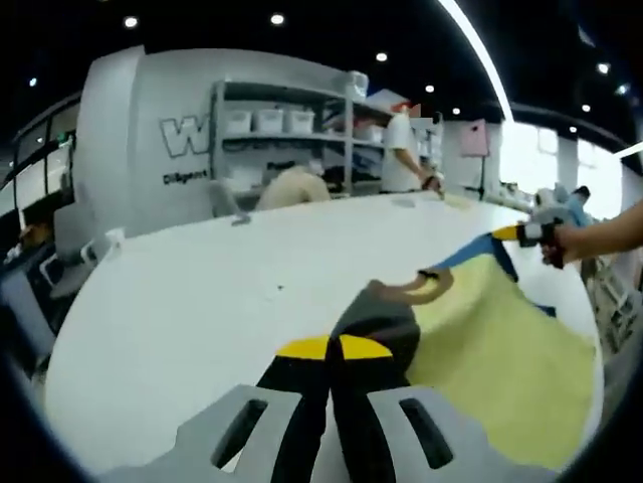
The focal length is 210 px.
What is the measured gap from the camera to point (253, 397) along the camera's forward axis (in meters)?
0.052

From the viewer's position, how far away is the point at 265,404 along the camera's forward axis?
0.169 feet

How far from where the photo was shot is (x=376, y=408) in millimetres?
49

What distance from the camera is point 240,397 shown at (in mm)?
51

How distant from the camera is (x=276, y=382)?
0.208 ft

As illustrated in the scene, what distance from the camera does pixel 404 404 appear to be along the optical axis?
0.173ft

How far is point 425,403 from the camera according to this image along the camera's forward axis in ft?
0.159

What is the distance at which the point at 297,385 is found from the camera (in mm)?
63

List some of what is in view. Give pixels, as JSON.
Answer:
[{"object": "white counter", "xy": [201, 302]}, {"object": "garment", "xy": [492, 342]}]
